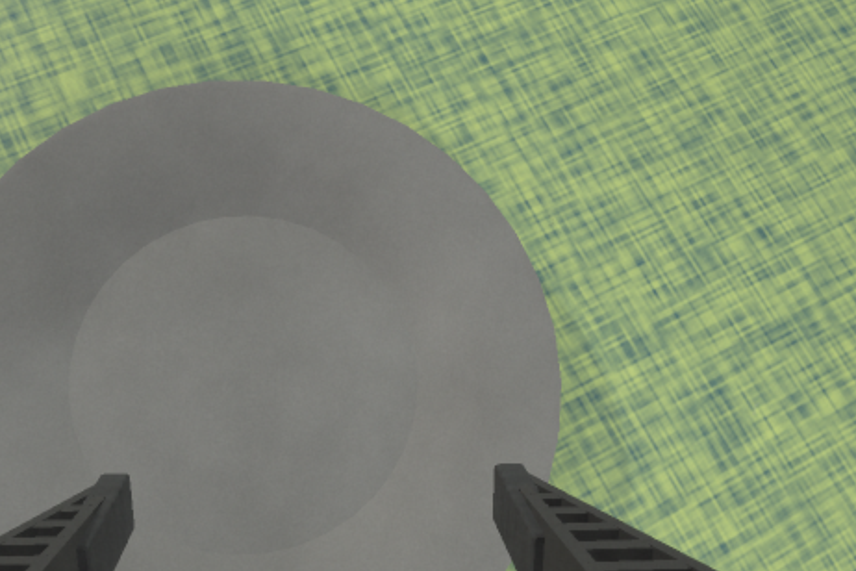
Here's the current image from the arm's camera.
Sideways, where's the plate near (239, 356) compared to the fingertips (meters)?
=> Left by 0.023 m
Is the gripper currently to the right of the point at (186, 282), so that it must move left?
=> Yes
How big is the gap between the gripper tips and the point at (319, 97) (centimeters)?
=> Approx. 14.0 cm
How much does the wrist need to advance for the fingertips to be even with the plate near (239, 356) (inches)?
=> Approx. 3.1 in
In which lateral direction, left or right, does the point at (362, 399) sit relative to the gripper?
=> Right
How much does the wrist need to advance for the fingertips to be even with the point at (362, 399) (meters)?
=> Approx. 0.074 m
